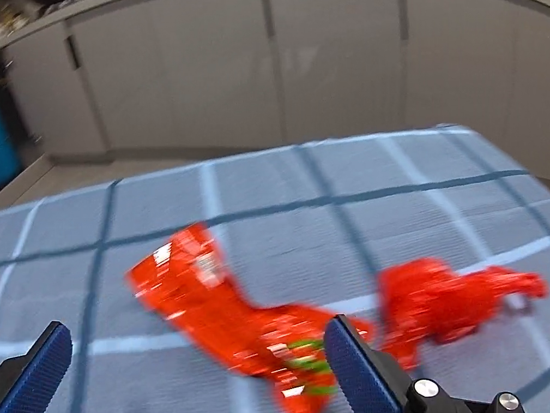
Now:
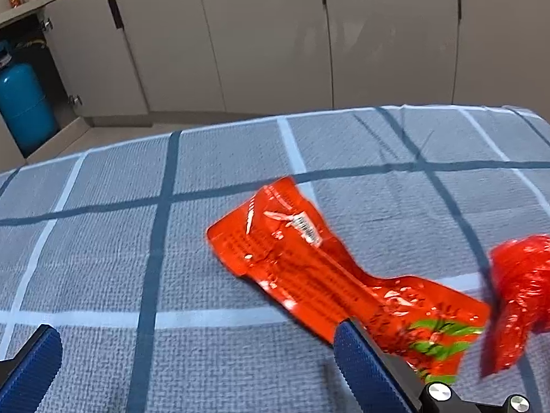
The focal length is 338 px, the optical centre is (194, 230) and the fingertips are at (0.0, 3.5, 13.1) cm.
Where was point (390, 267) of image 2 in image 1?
[285, 294]
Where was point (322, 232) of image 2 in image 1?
[221, 270]
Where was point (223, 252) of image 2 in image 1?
[143, 290]
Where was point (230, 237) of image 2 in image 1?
[148, 277]
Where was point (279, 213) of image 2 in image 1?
[185, 257]
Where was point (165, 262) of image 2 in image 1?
[99, 299]
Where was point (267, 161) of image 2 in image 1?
[187, 207]
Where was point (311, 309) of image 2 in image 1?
[210, 334]
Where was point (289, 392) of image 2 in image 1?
[194, 400]
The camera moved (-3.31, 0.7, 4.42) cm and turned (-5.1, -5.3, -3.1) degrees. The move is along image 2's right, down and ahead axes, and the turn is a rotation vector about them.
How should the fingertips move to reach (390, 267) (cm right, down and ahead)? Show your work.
Match in image 1: (285, 294)
Lens distortion: too large to triangulate
Depth by eye ≈ 16.6 cm
Right of the camera ≈ 11.0 cm
Down from the camera ≈ 2.1 cm
From the fingertips = (right, down, depth) − fingertips = (11.0, 2.1, 16.6) − (0.0, 3.5, 13.1) = (11.0, -1.4, 3.5) cm
Between the fingers? no
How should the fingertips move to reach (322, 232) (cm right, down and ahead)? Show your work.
Match in image 1: (221, 270)
Lens distortion: too large to triangulate
Depth by eye ≈ 17.6 cm
Right of the camera ≈ 7.0 cm
Down from the camera ≈ 0.1 cm
From the fingertips = (right, down, depth) − fingertips = (7.0, 0.1, 17.6) − (0.0, 3.5, 13.1) = (7.0, -3.4, 4.5) cm
Between the fingers? no
